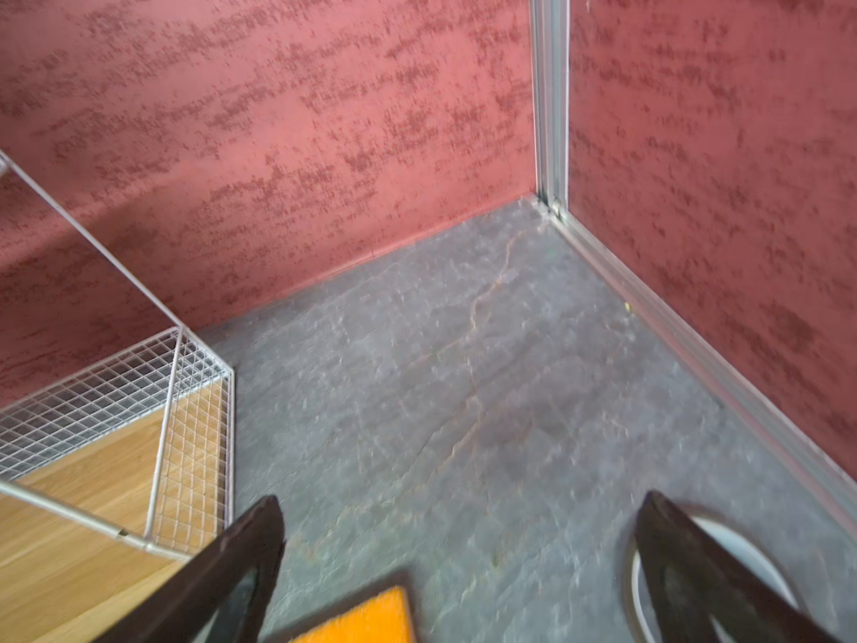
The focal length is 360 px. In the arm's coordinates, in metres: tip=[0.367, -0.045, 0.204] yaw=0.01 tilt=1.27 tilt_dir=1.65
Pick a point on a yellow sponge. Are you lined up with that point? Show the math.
Yellow sponge: pixel (376, 621)
Spot straight below the gripper: (521, 627)
Gap right in the image ≈ -0.088 m
Gap up in the image ≈ 0.003 m
Image right, in the arm's axes = (cos(yaw), sin(yaw)) = (cos(0.01), sin(0.01)) = (1.000, 0.010)
Image up, in the arm's axes = (-sin(yaw), cos(yaw)) = (-0.010, 1.000)
Move = gap right × image right + gap up × image up = -0.088 × (1.000, 0.010) + 0.003 × (-0.010, 1.000) = (-0.088, 0.002) m
Target = tip + move = (0.367, -0.045) + (-0.088, 0.002) = (0.279, -0.043) m
Distance to move = √((-0.088)² + 0.002²) = 0.088 m
Lined up (within 0.02 m)? 0.088 ≥ 0.02, so no
